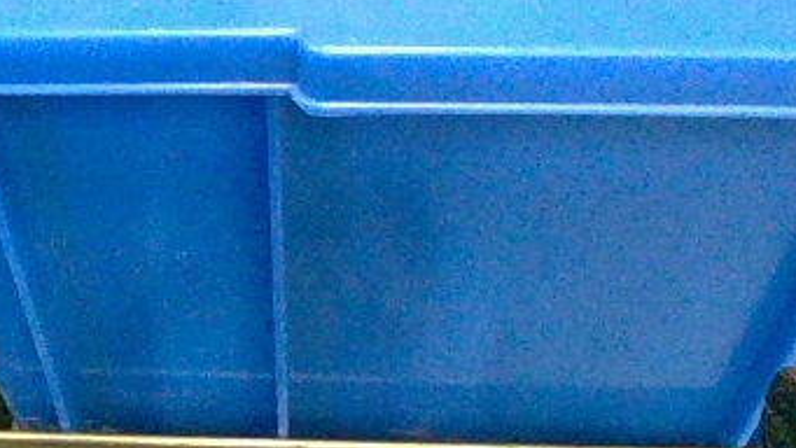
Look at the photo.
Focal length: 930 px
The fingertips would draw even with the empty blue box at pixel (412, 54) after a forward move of 8 cm.
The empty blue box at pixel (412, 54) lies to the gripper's right.
